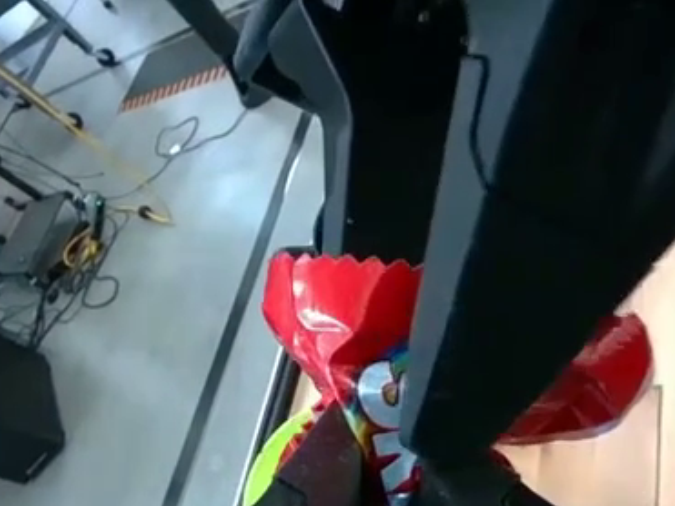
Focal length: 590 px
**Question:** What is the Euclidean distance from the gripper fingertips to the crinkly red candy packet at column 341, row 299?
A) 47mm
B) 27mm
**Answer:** B

